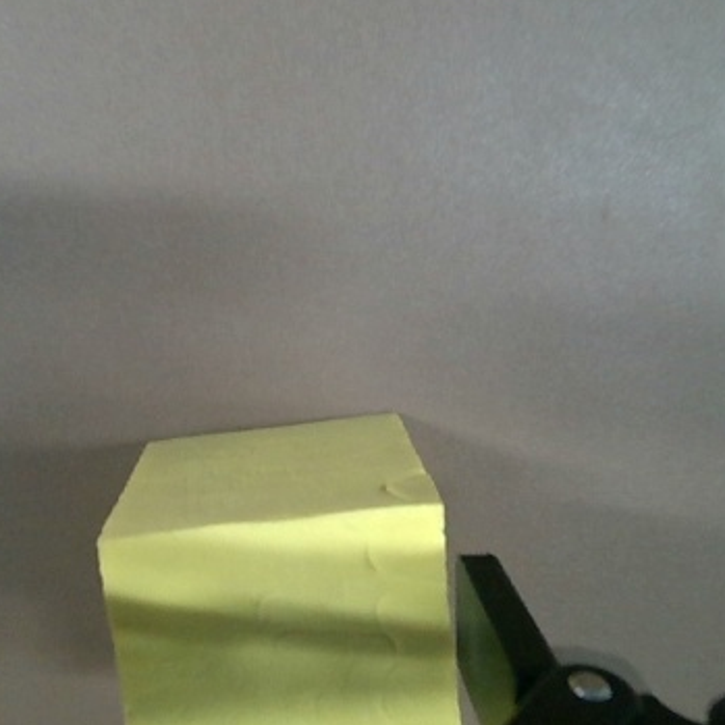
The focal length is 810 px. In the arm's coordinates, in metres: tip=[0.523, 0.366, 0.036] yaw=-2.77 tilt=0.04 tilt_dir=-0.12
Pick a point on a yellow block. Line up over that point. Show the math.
Yellow block: pixel (283, 607)
Going straight down, the gripper lands at: (221, 568)
Gap right in the picture ≈ 0.013 m
Gap up in the picture ≈ 0.003 m
Picture right, in the arm's axes = (cos(yaw), sin(yaw)) = (cos(-2.77), sin(-2.77)) = (-0.932, -0.363)
Picture up, in the arm's axes = (-sin(yaw), cos(yaw)) = (0.363, -0.932)
Move = gap right * picture right + gap up * picture up = 0.013 * (-0.932, -0.363) + 0.003 * (0.363, -0.932) = (-0.011, -0.008) m
Target = tip + move = (0.523, 0.366) + (-0.011, -0.008) = (0.512, 0.358) m
Length of the move = sqrt((-0.011)^2 + (-0.008)^2) = 0.014 m
Lined up already (within 0.02 m)? 0.014 < 0.02, so yes
